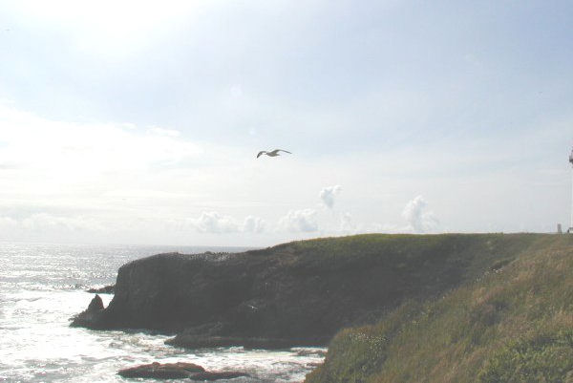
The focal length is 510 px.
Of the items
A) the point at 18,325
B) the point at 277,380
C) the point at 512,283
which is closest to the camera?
the point at 512,283

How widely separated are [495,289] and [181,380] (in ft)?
63.2

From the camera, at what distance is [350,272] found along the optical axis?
159ft

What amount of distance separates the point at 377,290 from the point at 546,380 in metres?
34.5

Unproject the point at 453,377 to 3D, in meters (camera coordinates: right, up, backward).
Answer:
(4.47, -5.00, -13.70)

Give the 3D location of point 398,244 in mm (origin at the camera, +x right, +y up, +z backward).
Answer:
(11402, -5337, -51875)

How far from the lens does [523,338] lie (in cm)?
1392

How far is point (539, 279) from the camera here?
1831 cm

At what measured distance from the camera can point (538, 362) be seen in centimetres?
1247

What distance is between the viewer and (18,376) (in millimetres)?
30609

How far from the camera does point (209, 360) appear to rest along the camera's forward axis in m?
36.2

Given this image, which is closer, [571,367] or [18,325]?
[571,367]

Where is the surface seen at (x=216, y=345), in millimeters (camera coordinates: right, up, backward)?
(-5749, -12593, -41812)

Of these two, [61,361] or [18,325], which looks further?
[18,325]

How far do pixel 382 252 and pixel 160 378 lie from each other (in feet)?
87.9

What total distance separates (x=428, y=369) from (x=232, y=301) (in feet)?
118

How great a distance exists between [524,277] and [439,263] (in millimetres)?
29879

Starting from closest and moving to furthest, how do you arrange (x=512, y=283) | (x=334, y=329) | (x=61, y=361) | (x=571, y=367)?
1. (x=571, y=367)
2. (x=512, y=283)
3. (x=61, y=361)
4. (x=334, y=329)

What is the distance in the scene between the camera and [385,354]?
17938 mm

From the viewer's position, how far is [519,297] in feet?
56.4

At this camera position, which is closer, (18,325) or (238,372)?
(238,372)

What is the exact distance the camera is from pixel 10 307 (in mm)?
68938

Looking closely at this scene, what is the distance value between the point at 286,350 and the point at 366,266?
12.6 m
